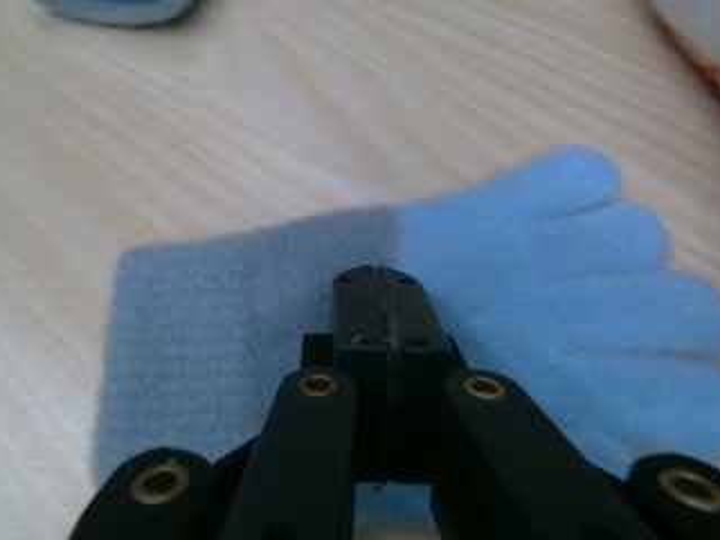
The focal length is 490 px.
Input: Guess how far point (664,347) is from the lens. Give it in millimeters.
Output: 95 mm.
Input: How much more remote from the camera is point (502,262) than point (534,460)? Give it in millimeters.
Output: 47 mm.
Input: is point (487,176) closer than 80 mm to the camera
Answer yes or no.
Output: No.
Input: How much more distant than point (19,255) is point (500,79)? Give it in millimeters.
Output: 28 mm.
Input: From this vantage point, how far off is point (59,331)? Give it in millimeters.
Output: 117 mm.
